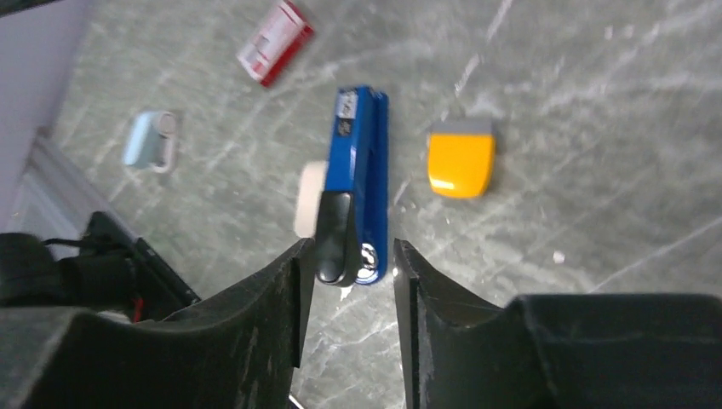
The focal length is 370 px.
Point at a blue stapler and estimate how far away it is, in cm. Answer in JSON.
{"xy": [349, 253], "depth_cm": 24.5}
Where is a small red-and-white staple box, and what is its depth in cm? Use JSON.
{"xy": [284, 33], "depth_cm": 32.3}
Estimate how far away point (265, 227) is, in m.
0.35
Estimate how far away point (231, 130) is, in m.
0.37
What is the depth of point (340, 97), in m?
0.27
